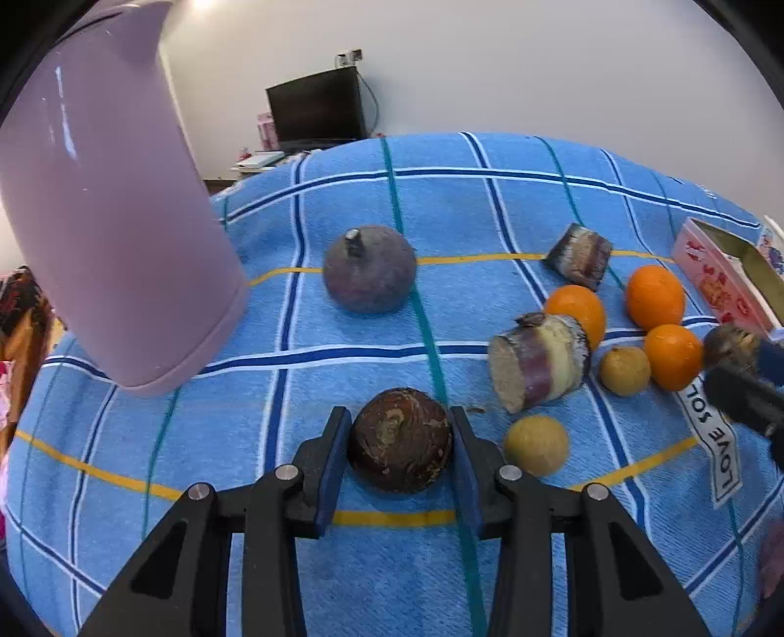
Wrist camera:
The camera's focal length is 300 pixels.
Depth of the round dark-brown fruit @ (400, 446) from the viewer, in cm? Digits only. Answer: 9.7
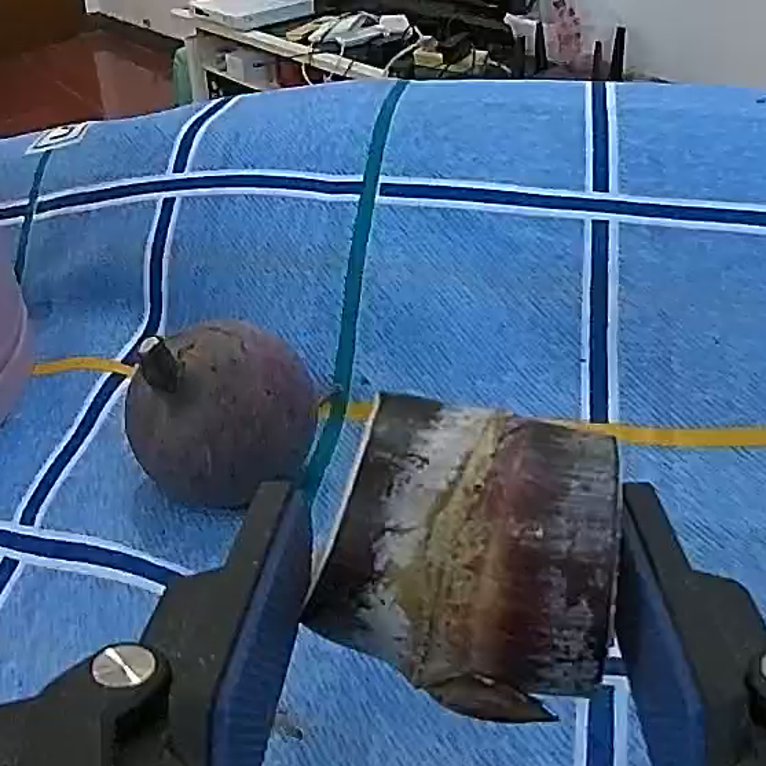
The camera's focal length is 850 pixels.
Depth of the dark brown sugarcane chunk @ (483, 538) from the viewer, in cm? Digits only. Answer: 9.5
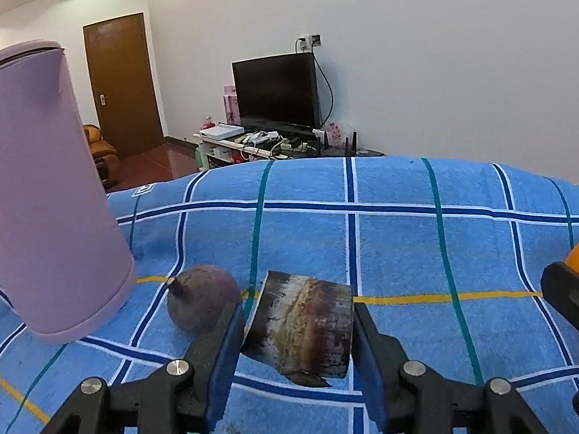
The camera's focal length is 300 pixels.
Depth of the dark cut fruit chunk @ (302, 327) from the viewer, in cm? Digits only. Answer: 9.5
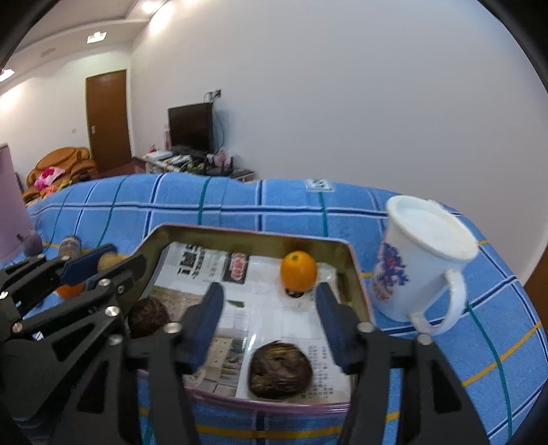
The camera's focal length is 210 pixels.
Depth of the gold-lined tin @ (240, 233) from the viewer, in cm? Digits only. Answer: 20.5
